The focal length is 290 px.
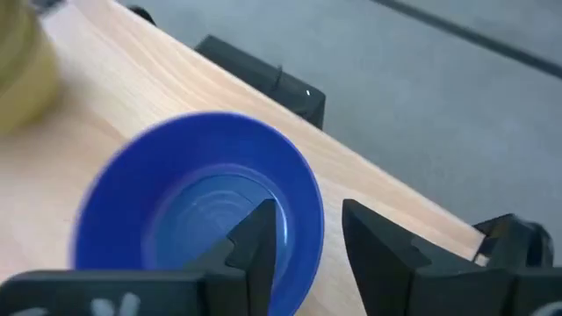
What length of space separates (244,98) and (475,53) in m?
1.36

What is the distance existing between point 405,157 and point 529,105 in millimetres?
546

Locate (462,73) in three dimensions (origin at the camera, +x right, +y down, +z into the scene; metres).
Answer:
(0.742, -0.354, 1.168)

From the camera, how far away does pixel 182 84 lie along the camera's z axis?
222 mm

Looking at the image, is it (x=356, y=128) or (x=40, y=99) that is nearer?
(x=40, y=99)

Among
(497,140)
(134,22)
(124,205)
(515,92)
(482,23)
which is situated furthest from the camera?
(482,23)

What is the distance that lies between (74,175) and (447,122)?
3.884 feet

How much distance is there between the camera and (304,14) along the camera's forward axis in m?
1.35

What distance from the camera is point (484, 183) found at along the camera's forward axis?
38.45 inches

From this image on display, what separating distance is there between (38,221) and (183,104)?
122mm

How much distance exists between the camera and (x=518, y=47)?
1.20 m

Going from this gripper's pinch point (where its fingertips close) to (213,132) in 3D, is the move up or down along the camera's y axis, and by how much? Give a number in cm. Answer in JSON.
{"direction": "up", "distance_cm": 3.4}

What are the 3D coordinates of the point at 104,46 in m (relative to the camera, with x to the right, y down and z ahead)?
(-0.154, -0.098, 0.245)

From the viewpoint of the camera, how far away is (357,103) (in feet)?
3.74

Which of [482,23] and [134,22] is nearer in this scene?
[134,22]

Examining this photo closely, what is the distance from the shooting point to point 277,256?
159mm

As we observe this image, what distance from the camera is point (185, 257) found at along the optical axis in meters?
0.17

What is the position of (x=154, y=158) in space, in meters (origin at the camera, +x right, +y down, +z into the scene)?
(-0.074, 0.000, 0.164)

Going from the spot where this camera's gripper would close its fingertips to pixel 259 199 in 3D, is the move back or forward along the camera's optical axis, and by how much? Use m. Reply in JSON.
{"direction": "forward", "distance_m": 0.065}

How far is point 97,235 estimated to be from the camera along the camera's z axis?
0.14 m

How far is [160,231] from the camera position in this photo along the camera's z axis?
0.17m

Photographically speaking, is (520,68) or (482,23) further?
(482,23)

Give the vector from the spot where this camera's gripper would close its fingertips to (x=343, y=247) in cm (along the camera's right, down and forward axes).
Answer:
(2.4, 3.1, 5.2)

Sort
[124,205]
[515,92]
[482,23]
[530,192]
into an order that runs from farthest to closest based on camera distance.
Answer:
[482,23] → [515,92] → [530,192] → [124,205]

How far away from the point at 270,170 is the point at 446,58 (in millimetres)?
1323

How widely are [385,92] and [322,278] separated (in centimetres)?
112.3

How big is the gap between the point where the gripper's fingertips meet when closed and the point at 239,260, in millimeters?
51
